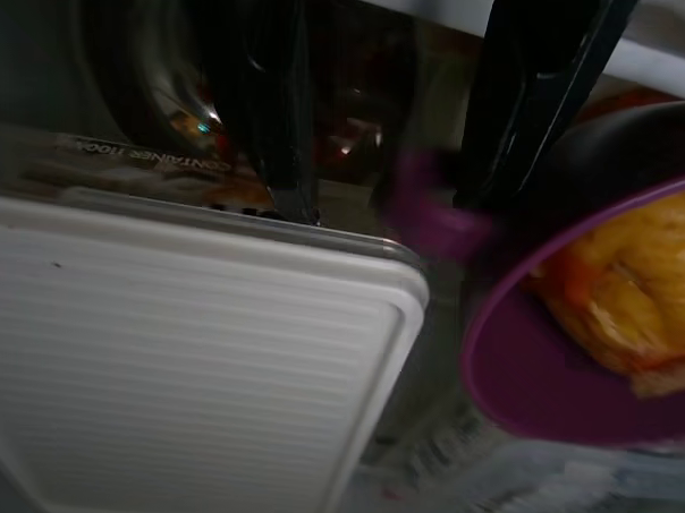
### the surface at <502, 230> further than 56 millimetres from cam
yes

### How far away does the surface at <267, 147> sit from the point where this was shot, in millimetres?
78 millimetres

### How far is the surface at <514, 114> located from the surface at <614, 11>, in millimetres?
18 millimetres

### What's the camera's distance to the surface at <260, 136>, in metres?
0.075 metres

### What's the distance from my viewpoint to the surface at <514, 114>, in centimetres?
7.1 centimetres

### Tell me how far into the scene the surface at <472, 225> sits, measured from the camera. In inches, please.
3.8 inches

